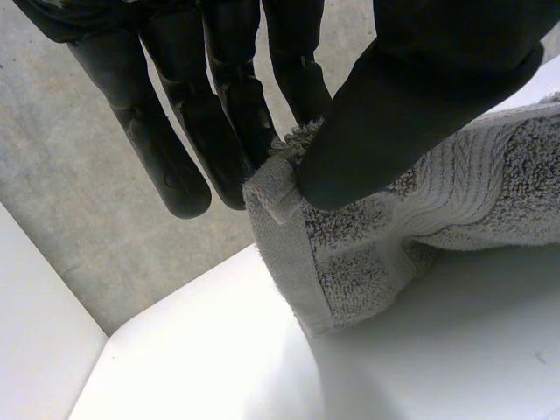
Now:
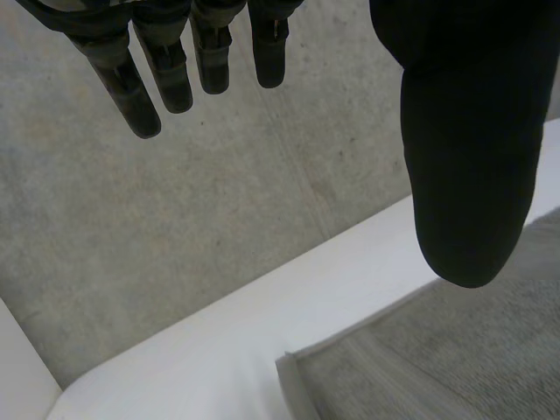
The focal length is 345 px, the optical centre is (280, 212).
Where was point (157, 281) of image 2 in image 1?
[186, 230]
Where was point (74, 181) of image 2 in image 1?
[95, 134]
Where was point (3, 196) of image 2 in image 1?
[29, 153]
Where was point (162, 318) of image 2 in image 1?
[194, 266]
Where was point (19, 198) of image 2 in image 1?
[44, 154]
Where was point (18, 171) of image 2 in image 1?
[40, 126]
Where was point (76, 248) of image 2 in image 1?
[105, 201]
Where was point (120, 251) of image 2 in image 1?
[147, 202]
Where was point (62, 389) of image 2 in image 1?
[108, 336]
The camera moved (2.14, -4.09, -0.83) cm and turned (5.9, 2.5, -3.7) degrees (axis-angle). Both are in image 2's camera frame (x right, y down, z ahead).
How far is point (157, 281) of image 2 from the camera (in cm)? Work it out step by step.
Match in image 1: (186, 230)
Lens distortion: small
With the camera's turn undone = (186, 230) rotated by (-5.9, -2.5, 3.7) degrees = (166, 260)
Parallax in y = 260 - 281 = -21 px
Pixels from centre = 260 - 212 = 48 px
Depth = (focal length × move down - pixels from centre × move ahead) / parallax = (345 × (-4.09) - 48 × (-0.83)) / (-21) = (-1411.05 - (-39.84)) / (-21) = -1371.21 / (-21) = 65.3 cm
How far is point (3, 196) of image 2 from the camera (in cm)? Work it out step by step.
Match in image 1: (29, 153)
Lens distortion: small
With the camera's turn undone = (29, 153) rotated by (-5.9, -2.5, 3.7) degrees = (13, 171)
Parallax in y = 171 - 196 = -25 px
Pixels from centre = 171 - 212 = -41 px
Depth = (focal length × move down - pixels from centre × move ahead) / parallax = (345 × (-4.09) - (-41) × (-0.83)) / (-25) = (-1411.05 - 34.03) / (-25) = -1445.08 / (-25) = 57.8 cm
